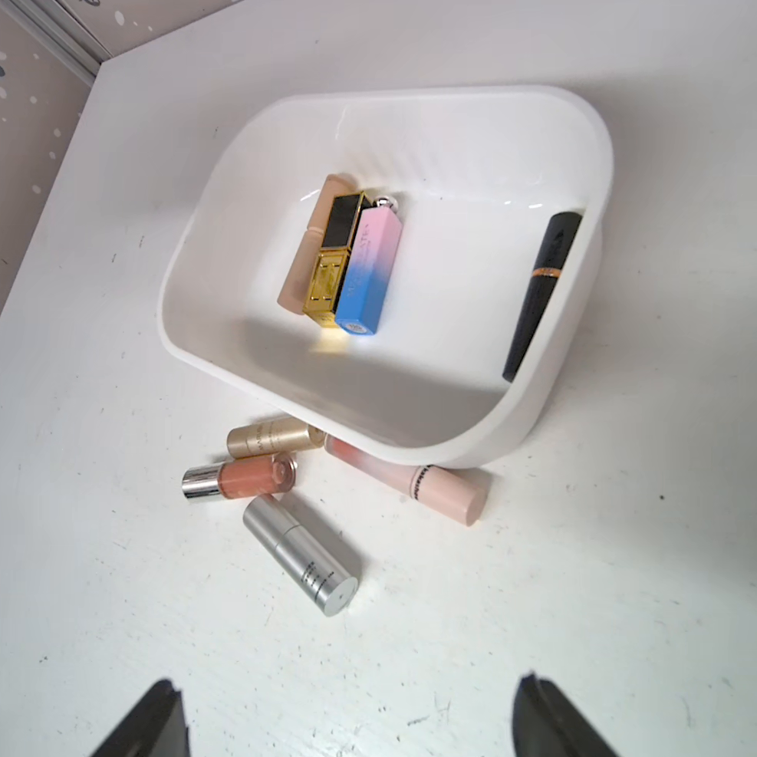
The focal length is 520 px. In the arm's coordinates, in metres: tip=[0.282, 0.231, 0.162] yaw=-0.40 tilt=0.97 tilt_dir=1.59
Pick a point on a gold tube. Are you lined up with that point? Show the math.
Gold tube: at (275, 436)
Where the gripper would land if it went straight down: (530, 670)
Gap right in the picture ≈ -0.129 m
Gap up in the picture ≈ 0.114 m
Picture right, in the arm's axes = (cos(yaw), sin(yaw)) = (cos(-0.40), sin(-0.40)) = (0.921, -0.389)
Picture up, in the arm's axes = (-sin(yaw), cos(yaw)) = (0.389, 0.921)
Move = gap right * picture right + gap up * picture up = -0.129 * (0.921, -0.389) + 0.114 * (0.389, 0.921) = (-0.074, 0.155) m
Target = tip + move = (0.282, 0.231) + (-0.074, 0.155) = (0.208, 0.386) m
Length of the move = sqrt((-0.074)^2 + 0.155^2) = 0.172 m
Lined up (within 0.02 m)? 0.172 >= 0.02, so no
